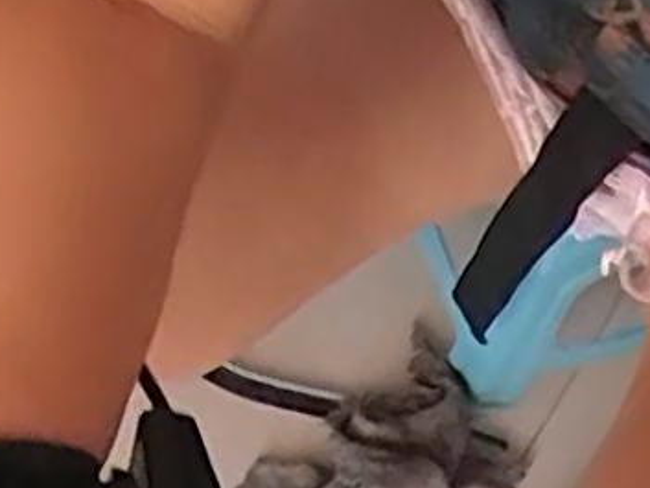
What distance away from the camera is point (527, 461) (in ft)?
2.65

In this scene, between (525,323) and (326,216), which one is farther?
(525,323)

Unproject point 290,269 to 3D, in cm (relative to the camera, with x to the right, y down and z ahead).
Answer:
(-1.4, 1.0, 45.2)

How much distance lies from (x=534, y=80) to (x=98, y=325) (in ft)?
0.82

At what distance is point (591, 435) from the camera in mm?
821

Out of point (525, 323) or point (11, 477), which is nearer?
point (11, 477)

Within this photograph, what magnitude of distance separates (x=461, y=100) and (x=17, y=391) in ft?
0.87

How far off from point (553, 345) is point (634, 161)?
0.944 feet

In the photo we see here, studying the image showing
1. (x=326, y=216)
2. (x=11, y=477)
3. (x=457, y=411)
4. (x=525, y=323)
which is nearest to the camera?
(x=11, y=477)

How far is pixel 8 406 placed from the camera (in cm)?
26.7

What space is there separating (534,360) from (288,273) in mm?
326

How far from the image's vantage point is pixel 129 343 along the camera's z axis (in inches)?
12.13

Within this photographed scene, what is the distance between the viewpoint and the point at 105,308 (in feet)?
0.99

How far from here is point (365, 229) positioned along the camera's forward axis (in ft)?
1.57

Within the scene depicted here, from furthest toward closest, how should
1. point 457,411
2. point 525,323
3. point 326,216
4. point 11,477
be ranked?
point 457,411 > point 525,323 > point 326,216 > point 11,477

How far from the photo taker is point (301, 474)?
78.6cm

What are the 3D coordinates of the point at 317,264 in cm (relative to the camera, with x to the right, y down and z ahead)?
(-0.3, 0.8, 46.3)

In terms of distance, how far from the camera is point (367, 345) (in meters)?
0.83

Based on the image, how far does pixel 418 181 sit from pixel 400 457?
0.33 meters

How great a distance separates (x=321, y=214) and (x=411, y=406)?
0.38 meters

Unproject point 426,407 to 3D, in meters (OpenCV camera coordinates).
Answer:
(0.071, 0.115, 0.797)

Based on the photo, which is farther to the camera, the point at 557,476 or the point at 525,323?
the point at 557,476

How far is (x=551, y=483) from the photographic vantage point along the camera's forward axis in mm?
802
